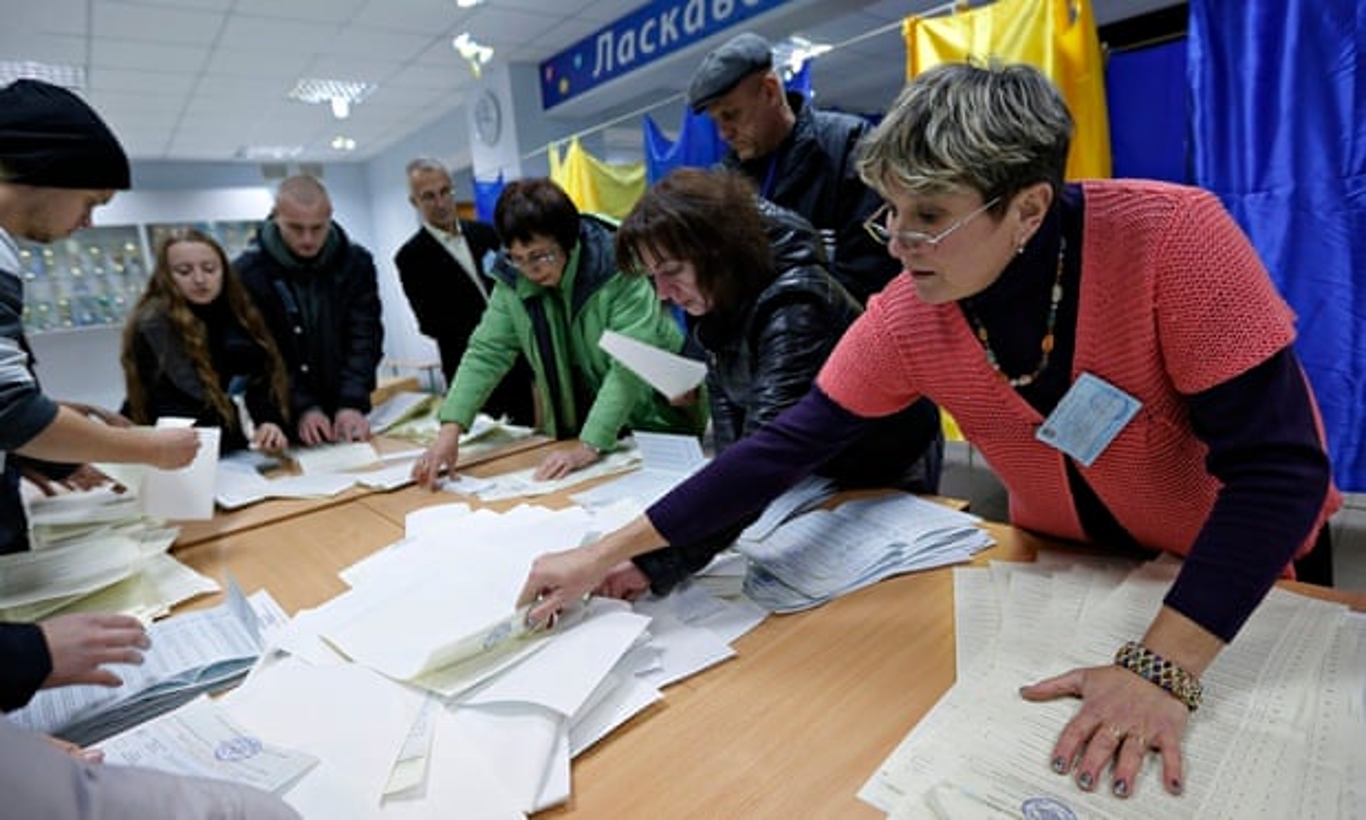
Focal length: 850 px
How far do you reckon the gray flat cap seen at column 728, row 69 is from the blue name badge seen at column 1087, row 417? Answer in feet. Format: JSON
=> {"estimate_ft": 4.2}
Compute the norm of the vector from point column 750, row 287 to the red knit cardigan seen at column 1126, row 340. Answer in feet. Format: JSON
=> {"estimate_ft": 1.9}
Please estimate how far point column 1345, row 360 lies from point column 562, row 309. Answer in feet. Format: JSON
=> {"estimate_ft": 6.3}
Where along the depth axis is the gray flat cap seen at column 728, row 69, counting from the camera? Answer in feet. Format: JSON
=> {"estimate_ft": 6.2}
